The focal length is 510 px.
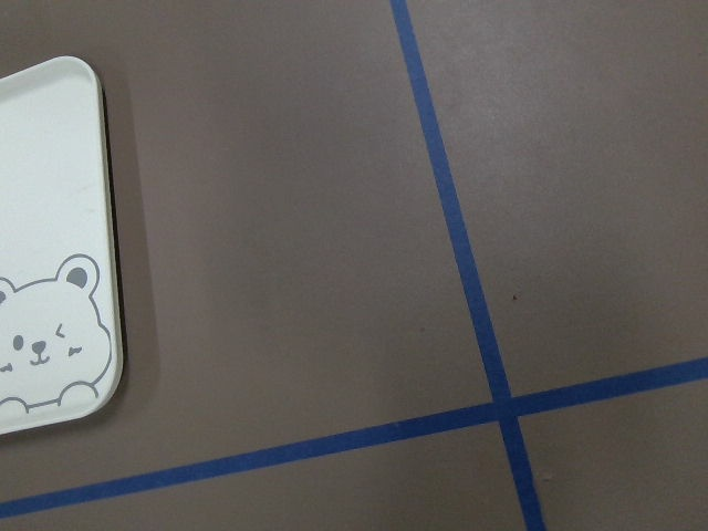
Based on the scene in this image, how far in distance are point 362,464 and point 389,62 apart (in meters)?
0.251

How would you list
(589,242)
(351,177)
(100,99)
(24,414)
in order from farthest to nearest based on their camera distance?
(100,99), (24,414), (351,177), (589,242)

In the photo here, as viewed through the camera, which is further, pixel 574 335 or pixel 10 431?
pixel 10 431

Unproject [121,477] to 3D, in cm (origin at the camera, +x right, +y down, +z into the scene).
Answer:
(-14.8, 13.5, 32.4)

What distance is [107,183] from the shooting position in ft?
1.199

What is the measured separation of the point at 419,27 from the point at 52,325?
32.3 cm

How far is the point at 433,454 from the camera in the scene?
0.925 feet

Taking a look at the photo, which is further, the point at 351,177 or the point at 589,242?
the point at 351,177

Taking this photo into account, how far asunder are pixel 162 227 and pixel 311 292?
0.120 m

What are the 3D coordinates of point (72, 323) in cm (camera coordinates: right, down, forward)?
(-19.5, 4.1, 35.2)

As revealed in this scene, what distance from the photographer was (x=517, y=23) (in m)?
0.320

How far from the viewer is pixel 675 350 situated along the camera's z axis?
10.37 inches

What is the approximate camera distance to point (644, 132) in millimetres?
289

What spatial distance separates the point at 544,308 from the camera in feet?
0.929

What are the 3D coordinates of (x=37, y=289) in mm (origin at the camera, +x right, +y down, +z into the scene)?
(-228, 18, 365)

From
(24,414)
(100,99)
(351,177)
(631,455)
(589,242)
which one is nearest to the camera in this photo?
(631,455)

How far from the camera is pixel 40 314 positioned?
0.360m

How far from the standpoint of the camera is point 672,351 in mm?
264

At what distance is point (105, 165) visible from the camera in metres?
0.368

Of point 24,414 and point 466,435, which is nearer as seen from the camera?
point 466,435

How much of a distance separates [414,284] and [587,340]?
99mm

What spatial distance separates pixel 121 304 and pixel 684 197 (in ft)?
1.153

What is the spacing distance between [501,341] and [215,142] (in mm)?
231
